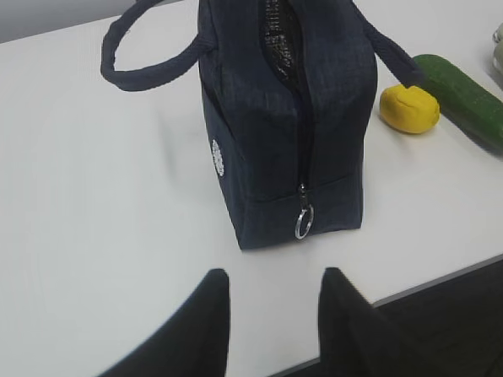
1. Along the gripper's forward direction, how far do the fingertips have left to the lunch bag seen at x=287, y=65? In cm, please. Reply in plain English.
The gripper's remaining advance to be level with the lunch bag seen at x=287, y=65 is 16 cm.
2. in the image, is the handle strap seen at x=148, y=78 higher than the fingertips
Yes.
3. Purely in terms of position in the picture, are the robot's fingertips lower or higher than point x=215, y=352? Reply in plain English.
The robot's fingertips are higher in the picture.
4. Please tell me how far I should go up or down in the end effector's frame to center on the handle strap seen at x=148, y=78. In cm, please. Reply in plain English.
In the gripper's frame, the vertical correction needed to align with the handle strap seen at x=148, y=78 is 4 cm up.
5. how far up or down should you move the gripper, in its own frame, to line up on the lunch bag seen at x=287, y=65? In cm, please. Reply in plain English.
The up/down move of the end effector in its own frame that lines it up with the lunch bag seen at x=287, y=65 is 5 cm up.
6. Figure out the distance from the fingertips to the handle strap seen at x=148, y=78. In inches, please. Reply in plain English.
The gap between the jaw tips and the handle strap seen at x=148, y=78 is about 8 in.
